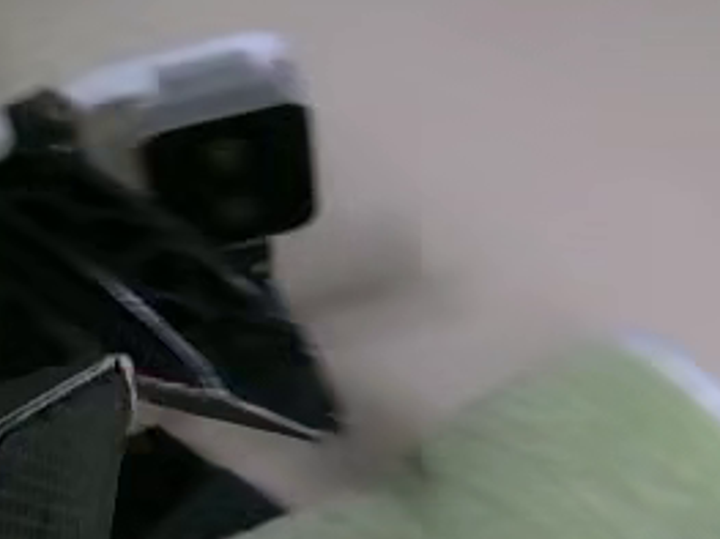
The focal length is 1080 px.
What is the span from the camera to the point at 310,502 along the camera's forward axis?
237 millimetres

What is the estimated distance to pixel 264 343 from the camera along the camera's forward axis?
0.17 m

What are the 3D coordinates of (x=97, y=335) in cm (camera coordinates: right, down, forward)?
(-4.2, 1.1, 17.5)

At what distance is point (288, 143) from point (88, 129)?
4.7 centimetres

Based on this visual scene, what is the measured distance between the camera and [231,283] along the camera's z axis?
0.590 feet

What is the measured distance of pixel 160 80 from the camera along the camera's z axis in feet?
0.76

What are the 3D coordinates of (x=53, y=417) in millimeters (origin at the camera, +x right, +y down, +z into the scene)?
(-23, 11, 83)

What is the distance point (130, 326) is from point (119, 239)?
0.02 metres

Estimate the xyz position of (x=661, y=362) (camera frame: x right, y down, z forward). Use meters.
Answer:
(0.077, 0.024, 0.272)

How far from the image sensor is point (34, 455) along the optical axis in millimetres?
79

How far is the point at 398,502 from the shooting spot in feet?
0.76

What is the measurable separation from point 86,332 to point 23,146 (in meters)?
0.05

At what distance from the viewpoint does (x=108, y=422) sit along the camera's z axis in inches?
3.73

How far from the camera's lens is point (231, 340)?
172 millimetres

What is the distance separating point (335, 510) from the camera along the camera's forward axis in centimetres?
23.1
